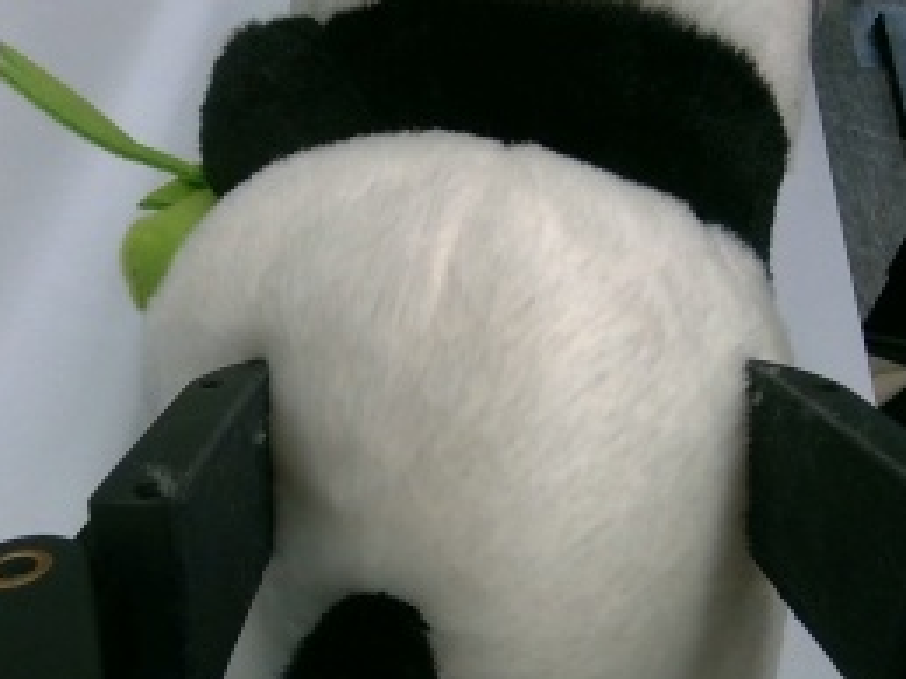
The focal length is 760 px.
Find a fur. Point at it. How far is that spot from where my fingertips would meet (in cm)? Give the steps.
Where the fingertips would meet: pixel (505, 411), depth ≈ 11.4 cm
Fur: pixel (487, 376), depth ≈ 7.6 cm
Forward = object depth − fingertip depth = 7.6 − 11.4 = -3.8 cm
Right of the fingertips ≈ -0.5 cm
Down from the fingertips ≈ -0.6 cm
Total distance = √(forward² + right² + down²) = √((-3.8)² + (-0.5)² + (-0.6)²) = 3.9 cm
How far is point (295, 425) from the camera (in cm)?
8.4
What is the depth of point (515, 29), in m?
0.118
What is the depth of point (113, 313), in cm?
23.9
